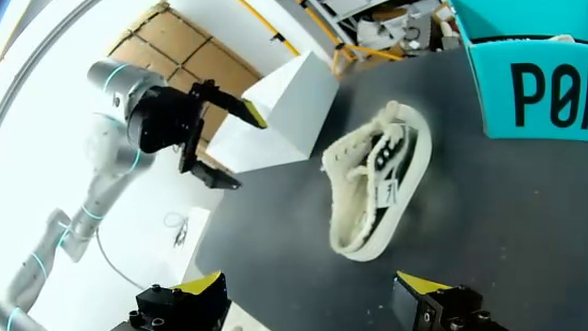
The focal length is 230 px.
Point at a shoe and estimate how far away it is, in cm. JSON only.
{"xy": [375, 167], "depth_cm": 26.2}
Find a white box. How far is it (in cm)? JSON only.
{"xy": [294, 98], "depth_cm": 49.2}
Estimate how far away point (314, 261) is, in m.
0.367
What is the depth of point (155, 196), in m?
1.250
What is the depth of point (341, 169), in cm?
32.2
